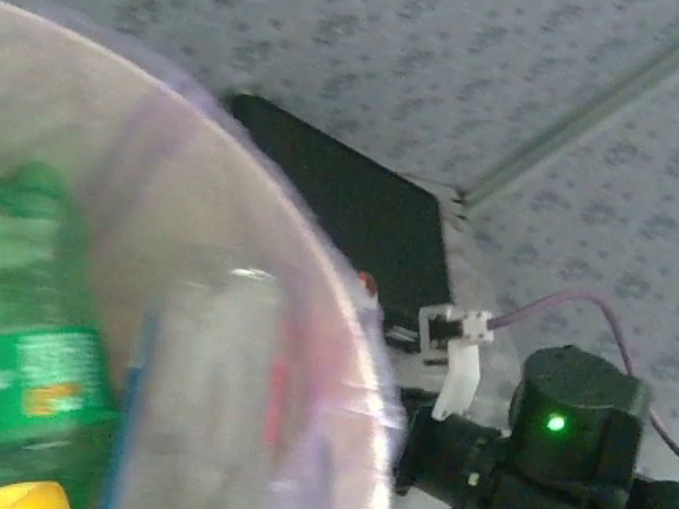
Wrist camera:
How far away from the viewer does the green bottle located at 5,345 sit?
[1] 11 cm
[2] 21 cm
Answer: [2]
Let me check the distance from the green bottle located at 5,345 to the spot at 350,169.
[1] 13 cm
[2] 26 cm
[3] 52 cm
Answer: [3]
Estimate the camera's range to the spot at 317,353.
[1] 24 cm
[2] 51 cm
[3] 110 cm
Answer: [1]
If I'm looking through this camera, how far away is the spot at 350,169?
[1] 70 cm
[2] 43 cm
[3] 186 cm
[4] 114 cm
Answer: [1]
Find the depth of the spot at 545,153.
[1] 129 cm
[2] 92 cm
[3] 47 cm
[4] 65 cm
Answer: [2]
